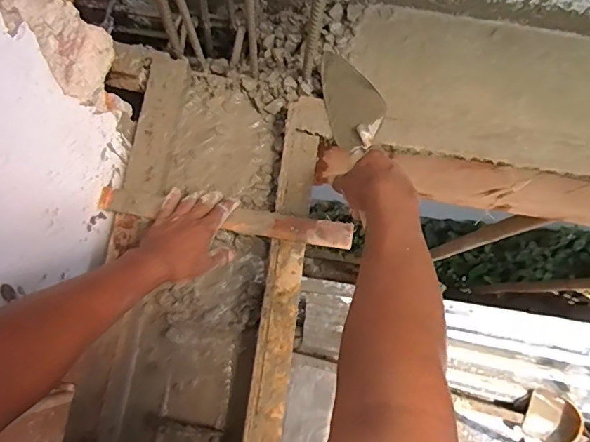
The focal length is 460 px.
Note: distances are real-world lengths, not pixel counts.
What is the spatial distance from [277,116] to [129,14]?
369 millimetres

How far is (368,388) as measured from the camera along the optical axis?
0.287 meters

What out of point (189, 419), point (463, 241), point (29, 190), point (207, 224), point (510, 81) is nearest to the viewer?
point (29, 190)

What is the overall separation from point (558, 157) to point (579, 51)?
0.627ft

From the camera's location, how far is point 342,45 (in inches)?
28.35

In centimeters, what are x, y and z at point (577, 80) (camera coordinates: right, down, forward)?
(43.0, -21.5, 71.5)

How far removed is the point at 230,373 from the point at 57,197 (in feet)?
1.083

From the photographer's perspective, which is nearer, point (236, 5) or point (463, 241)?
point (236, 5)

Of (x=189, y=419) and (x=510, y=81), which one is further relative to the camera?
(x=510, y=81)

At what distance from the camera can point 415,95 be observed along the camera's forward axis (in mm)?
696

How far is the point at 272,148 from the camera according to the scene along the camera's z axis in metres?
0.698

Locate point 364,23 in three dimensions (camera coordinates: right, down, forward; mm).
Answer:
(108, -311, 728)

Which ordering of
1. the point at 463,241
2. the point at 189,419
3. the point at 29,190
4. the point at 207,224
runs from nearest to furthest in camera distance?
1. the point at 29,190
2. the point at 207,224
3. the point at 189,419
4. the point at 463,241

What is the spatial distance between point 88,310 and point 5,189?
0.487ft

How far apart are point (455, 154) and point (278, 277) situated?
31.2cm

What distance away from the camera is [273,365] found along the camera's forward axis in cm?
60.3

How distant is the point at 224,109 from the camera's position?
720 millimetres

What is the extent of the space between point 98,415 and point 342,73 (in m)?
0.565

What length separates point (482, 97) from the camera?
701mm

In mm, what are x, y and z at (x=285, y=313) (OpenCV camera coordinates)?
(-13, 124, 618)

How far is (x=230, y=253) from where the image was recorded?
608 mm

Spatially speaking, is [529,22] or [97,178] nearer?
[97,178]

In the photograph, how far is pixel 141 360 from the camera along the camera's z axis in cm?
66.8
